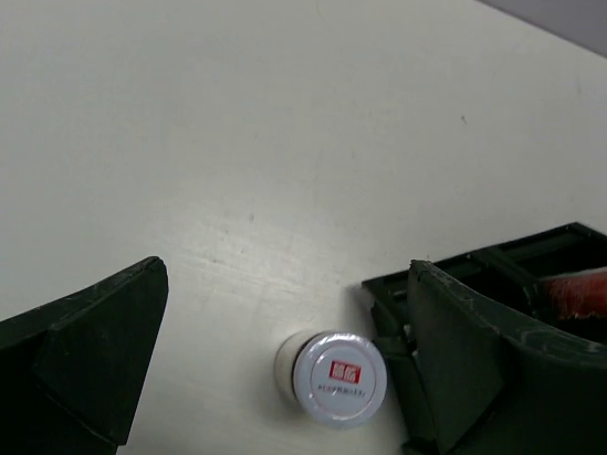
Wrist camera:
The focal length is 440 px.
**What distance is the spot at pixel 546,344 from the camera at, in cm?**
7.6 cm.

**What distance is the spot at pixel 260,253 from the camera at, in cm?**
38.8 cm.

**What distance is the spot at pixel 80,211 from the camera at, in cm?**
36.3 cm.

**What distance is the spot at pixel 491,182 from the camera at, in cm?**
46.1 cm.

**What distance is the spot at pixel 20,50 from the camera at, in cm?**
38.4 cm.

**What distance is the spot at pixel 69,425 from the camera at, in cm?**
8.9 cm.

